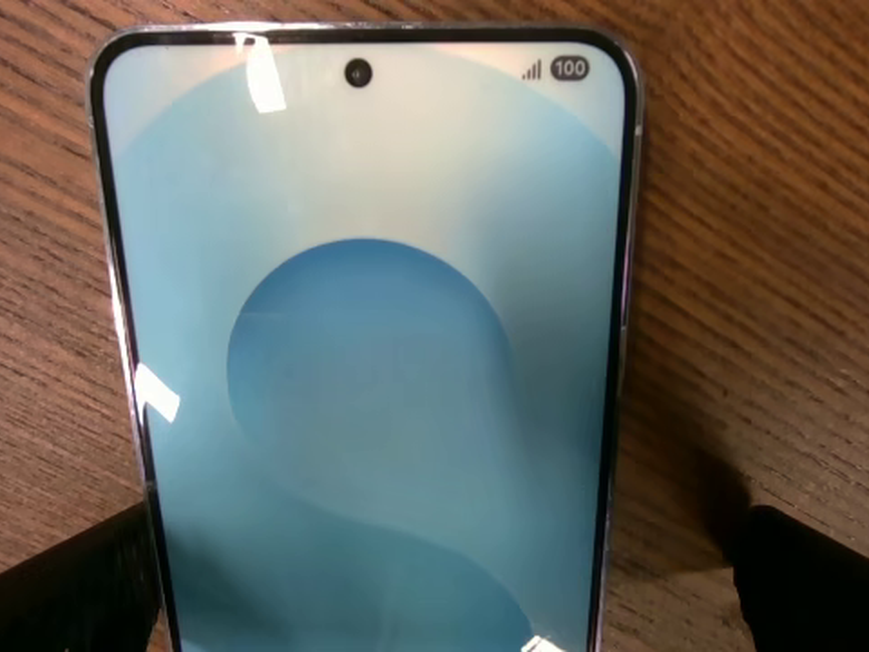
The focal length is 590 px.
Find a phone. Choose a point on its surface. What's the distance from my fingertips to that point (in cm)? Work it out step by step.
Where the fingertips would meet: at (456, 535), depth ≈ 9.5 cm
Phone: at (366, 178), depth ≈ 7.8 cm
Forward = object depth - fingertip depth = 7.8 - 9.5 = -1.7 cm
Right of the fingertips ≈ -1.2 cm
Down from the fingertips ≈ -5.4 cm
Straight-line distance = √(forward² + right² + down²) = √((-1.7)² + (-1.2)² + (-5.4)²) = 5.8 cm
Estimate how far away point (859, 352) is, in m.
0.090
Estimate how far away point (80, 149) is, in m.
0.084
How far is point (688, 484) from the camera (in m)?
0.096
